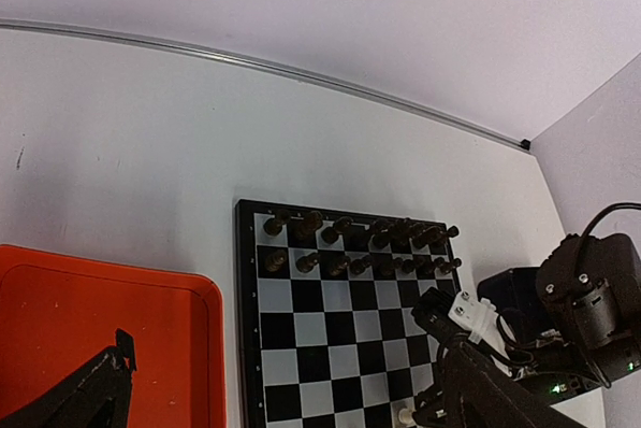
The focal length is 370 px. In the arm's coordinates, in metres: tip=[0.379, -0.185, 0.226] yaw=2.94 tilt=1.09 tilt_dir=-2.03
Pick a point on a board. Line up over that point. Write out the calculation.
Board: pixel (336, 356)
Going straight down, the gripper lands at: (172, 383)
Offset right in the image ≈ 0.142 m
Offset up in the image ≈ 0.032 m
Image right, in the arm's axes = (cos(yaw), sin(yaw)) = (cos(2.94), sin(2.94)) = (-0.980, 0.200)
Image up, in the arm's axes = (-sin(yaw), cos(yaw)) = (-0.200, -0.980)
Move = offset right · image right + offset up · image up = 0.142 · (-0.980, 0.200) + 0.032 · (-0.200, -0.980) = (-0.146, -0.003) m
Goal = tip + move = (0.379, -0.185) + (-0.146, -0.003) = (0.233, -0.188) m
Distance to move = √((-0.146)² + (-0.003)²) = 0.146 m
Lined up already (within 0.02 m)? 0.146 ≥ 0.02, so no
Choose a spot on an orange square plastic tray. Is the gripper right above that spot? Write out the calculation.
Orange square plastic tray: pixel (45, 309)
Going straight down, the gripper lands at: (172, 383)
Offset right in the image ≈ -0.114 m
Offset up in the image ≈ 0.042 m
Image right, in the arm's axes = (cos(yaw), sin(yaw)) = (cos(2.94), sin(2.94)) = (-0.980, 0.200)
Image up, in the arm's axes = (-sin(yaw), cos(yaw)) = (-0.200, -0.980)
Move = offset right · image right + offset up · image up = -0.114 · (-0.980, 0.200) + 0.042 · (-0.200, -0.980) = (0.103, -0.064) m
Goal = tip + move = (0.379, -0.185) + (0.103, -0.064) = (0.482, -0.249) m
Distance to move = √(0.103² + (-0.064)²) = 0.121 m
Lined up (within 0.02 m)? 0.121 ≥ 0.02, so no
